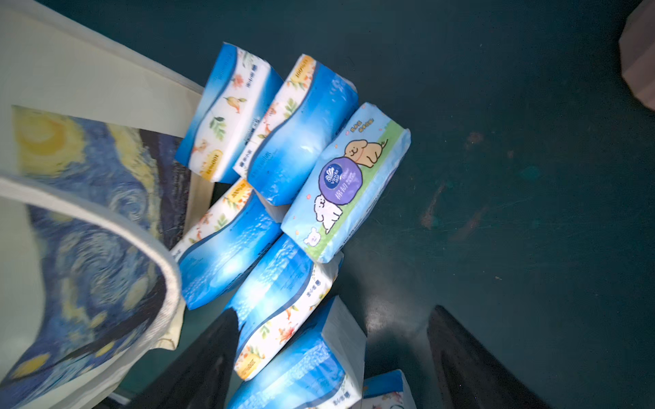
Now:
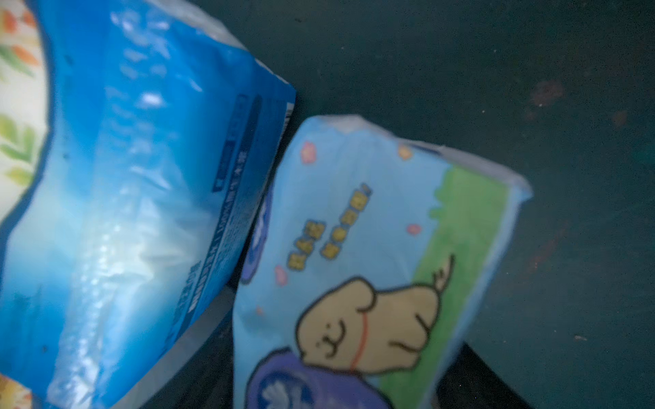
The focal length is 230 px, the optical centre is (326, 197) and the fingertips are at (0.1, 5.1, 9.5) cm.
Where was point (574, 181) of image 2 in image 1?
[489, 182]
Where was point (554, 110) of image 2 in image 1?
[478, 146]
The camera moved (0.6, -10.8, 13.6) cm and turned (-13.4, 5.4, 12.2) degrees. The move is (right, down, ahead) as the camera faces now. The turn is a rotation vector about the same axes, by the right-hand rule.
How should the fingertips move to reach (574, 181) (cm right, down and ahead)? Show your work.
Match in image 1: (489, 182)
Lens distortion: small
Corrected for the turn = (489, 182) rotated by (13.4, -5.4, -12.2) degrees = (455, 96)
Shift in x = 455 − 574 = -119 px
Pixels from centre = 455 − 326 = 129 px
Depth = (focal length × move right − pixels from centre × move ahead) / shift = (230 × 0.6 − 129 × 13.6) / (-119) = (138 − 1754.4) / (-119) = -1616.4 / (-119) = 13.6 cm
Right of the camera = (x − centre x) × depth / focal length = (574 − 326) × 13.6 / 230 = 14.7 cm
Down from the camera = (y − centre y) × depth / focal length = (181 − 197) × 13.6 / 230 = -0.9 cm
Offset = (right, down, depth) − fingertips = (14.7, -0.9, 13.6) − (0.1, 5.1, 9.5) = (14.6, -6.0, 4.1) cm
Between the fingers? no
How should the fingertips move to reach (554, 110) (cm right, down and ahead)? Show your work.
Match in image 1: (478, 146)
Lens distortion: small
Corrected for the turn = (478, 146) rotated by (13.4, -5.4, -12.2) degrees = (441, 59)
Shift in x = 441 − 554 = -113 px
Pixels from centre = 441 − 326 = 115 px
Depth = (focal length × move right − pixels from centre × move ahead) / shift = (230 × 0.6 − 115 × 13.6) / (-113) = (138 − 1564) / (-113) = -1426 / (-113) = 12.6 cm
Right of the camera ≈ 12.6 cm
Down from the camera ≈ -4.4 cm
Offset = (right, down, depth) − fingertips = (12.6, -4.4, 12.6) − (0.1, 5.1, 9.5) = (12.5, -9.5, 3.1) cm
Between the fingers? no
